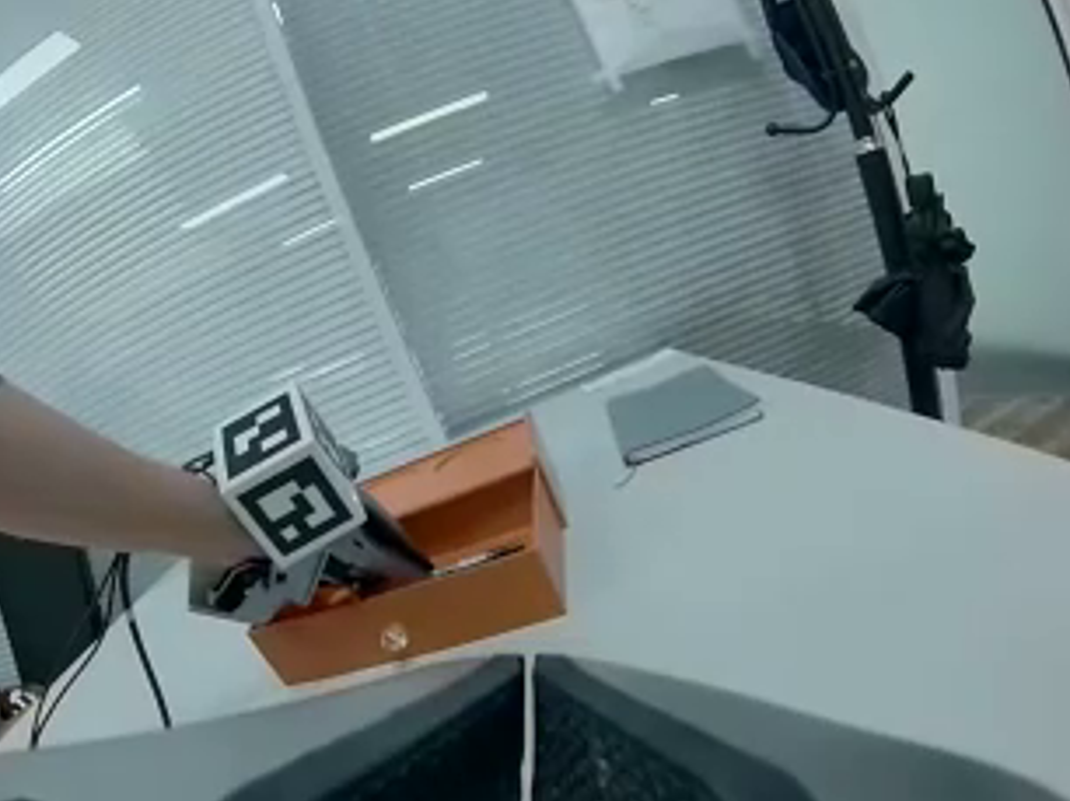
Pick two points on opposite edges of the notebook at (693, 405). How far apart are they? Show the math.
Real size: about 14.9 cm
Opposite edges: (617, 434), (742, 388)
Size in pixels = sqrt((742 - 617)^2 + (434 - 388)^2) = 133 px
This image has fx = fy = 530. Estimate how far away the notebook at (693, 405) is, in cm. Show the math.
Depth = focal length * real size / size in pixels = 530 * 14.9 / 133 = 59.4 cm
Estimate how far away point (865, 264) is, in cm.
99.1
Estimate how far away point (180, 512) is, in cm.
27.0
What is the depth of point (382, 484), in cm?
56.1
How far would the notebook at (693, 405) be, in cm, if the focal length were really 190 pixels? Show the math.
Depth = focal length * real size / size in pixels = 190 * 14.9 / 133 = 21.3 cm
